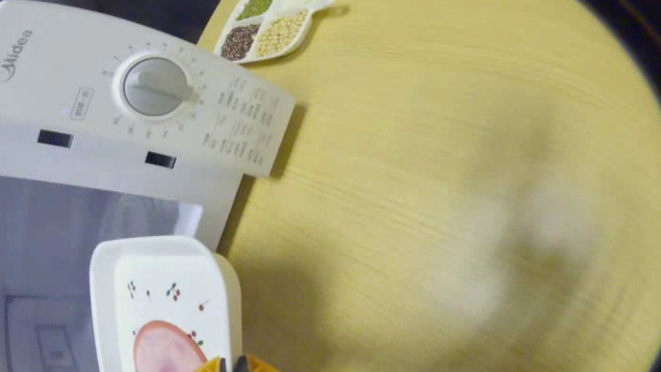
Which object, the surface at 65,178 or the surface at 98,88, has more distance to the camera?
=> the surface at 65,178
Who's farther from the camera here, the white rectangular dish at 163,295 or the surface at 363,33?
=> the surface at 363,33
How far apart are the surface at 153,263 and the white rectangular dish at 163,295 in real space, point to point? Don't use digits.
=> one inch
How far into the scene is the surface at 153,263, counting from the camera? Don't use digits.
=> seven inches
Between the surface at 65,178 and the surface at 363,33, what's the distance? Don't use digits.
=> eleven inches
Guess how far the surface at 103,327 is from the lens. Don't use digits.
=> seven inches
